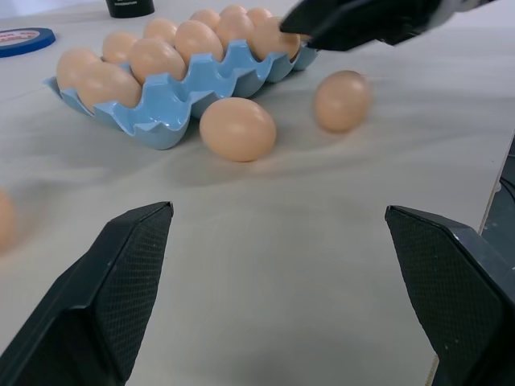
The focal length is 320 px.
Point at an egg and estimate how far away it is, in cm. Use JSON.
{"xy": [105, 82], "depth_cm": 21.7}
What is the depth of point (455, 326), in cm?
6.8
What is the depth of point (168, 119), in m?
0.23
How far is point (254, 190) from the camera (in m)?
0.19
